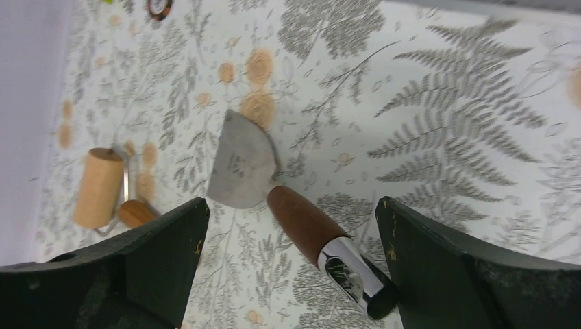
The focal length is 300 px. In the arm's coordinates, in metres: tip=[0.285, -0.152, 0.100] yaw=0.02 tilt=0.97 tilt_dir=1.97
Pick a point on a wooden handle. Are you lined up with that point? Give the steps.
Wooden handle: pixel (311, 229)
Where the gripper would land if lowered vertically: (349, 191)
Gap right in the image ≈ 0.009 m (measured parallel to the ground, though from here the point appears left of the landing spot)
Gap up in the image ≈ -0.013 m
Image right, in the arm's axes = (cos(yaw), sin(yaw)) = (cos(0.02), sin(0.02)) = (1.000, 0.020)
Image up, in the arm's axes = (-sin(yaw), cos(yaw)) = (-0.020, 1.000)
Move = gap right × image right + gap up × image up = 0.009 × (1.000, 0.020) + (-0.013) × (-0.020, 1.000) = (0.009, -0.013) m
Goal = tip + move = (0.285, -0.152) + (0.009, -0.013) = (0.294, -0.165) m
Distance to move = √(0.009² + (-0.013)²) = 0.016 m
Lined up (within 0.02 m)? 0.016 < 0.02, so yes
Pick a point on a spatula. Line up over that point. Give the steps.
Spatula: pixel (242, 185)
Where the gripper would land if lowered vertically: (349, 191)
Gap right in the image ≈ -0.105 m
Gap up in the image ≈ 0.001 m
Image right, in the arm's axes = (cos(yaw), sin(yaw)) = (cos(0.02), sin(0.02)) = (1.000, 0.020)
Image up, in the arm's axes = (-sin(yaw), cos(yaw)) = (-0.020, 1.000)
Move = gap right × image right + gap up × image up = -0.105 × (1.000, 0.020) + 0.001 × (-0.020, 1.000) = (-0.105, -0.001) m
Goal = tip + move = (0.285, -0.152) + (-0.105, -0.001) = (0.180, -0.153) m
Distance to move = √((-0.105)² + (-0.001)²) = 0.105 m
Lined up already (within 0.02 m)? 0.105 ≥ 0.02, so no
